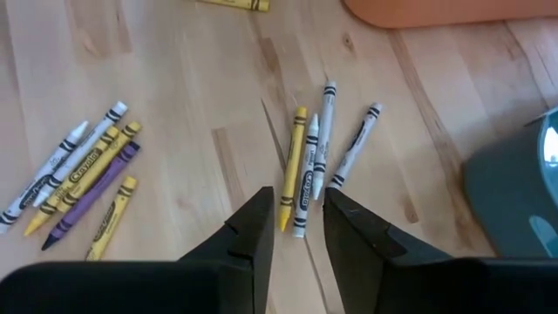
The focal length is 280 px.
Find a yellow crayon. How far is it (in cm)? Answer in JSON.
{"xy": [288, 196], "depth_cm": 20.2}
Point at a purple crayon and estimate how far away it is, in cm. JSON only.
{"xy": [126, 153], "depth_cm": 20.3}
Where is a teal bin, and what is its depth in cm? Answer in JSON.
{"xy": [510, 171], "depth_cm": 16.3}
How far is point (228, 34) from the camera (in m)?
0.231
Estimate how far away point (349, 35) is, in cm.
23.7
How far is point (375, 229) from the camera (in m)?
0.072
